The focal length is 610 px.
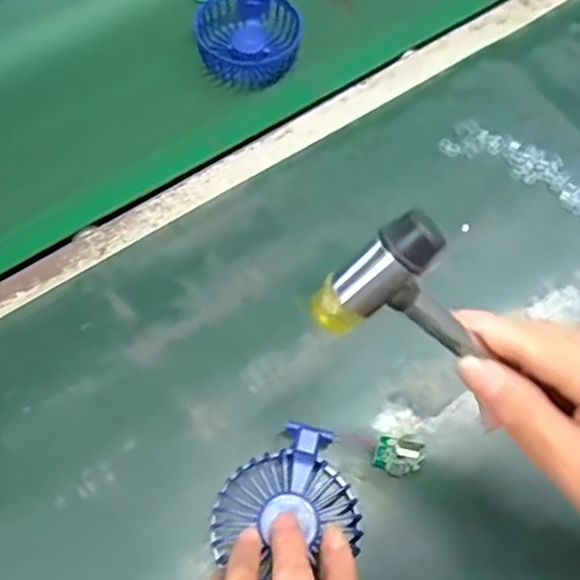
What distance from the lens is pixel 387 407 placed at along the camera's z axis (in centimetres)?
39.9

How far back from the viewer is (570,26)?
564 mm

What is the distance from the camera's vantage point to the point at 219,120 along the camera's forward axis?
106.5 cm

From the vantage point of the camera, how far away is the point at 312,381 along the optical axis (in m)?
0.40

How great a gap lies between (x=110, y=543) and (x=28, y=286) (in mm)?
186

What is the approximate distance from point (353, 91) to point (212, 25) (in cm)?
13.9

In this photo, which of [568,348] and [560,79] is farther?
[560,79]

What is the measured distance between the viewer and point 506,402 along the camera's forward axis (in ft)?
0.86

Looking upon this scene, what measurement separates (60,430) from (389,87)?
1.204 ft

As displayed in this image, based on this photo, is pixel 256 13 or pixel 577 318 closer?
pixel 577 318

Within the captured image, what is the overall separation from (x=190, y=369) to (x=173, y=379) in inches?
0.49

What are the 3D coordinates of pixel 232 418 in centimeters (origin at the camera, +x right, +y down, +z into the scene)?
(-3.7, 8.2, 38.5)

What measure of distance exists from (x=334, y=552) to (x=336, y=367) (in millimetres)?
127

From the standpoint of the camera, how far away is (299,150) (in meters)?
0.48

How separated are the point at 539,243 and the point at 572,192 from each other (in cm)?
5.0

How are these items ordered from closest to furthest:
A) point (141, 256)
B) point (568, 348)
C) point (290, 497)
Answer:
point (568, 348) → point (290, 497) → point (141, 256)

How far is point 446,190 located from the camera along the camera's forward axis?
468mm

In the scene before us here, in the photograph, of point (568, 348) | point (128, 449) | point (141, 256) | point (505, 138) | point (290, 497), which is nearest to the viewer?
point (568, 348)

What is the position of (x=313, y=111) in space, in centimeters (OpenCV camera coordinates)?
(1.9, -14.4, 50.2)

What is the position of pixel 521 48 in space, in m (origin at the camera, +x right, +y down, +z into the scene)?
(0.199, -0.207, 0.539)

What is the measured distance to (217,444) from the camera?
14.93 inches

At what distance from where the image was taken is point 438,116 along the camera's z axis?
19.63 inches

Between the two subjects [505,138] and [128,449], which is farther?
[505,138]
